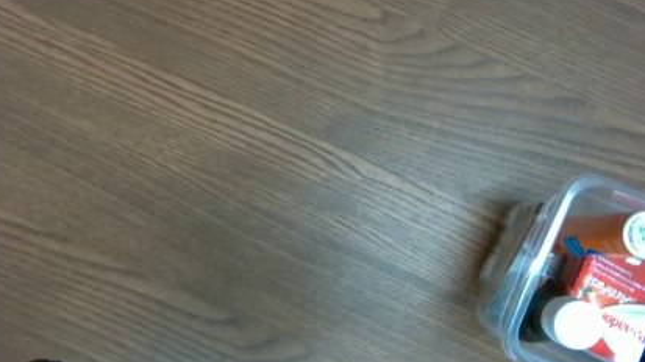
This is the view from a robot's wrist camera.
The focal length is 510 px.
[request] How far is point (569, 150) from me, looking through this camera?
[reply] Approx. 43.4cm.
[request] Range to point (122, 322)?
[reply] Approx. 40.5cm.
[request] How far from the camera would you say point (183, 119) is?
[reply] Approx. 42.4cm.
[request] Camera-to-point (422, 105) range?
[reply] Approx. 43.3cm.
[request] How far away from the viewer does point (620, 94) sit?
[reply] Approx. 44.0cm.
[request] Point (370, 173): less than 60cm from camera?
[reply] Yes.
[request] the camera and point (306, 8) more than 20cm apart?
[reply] Yes.
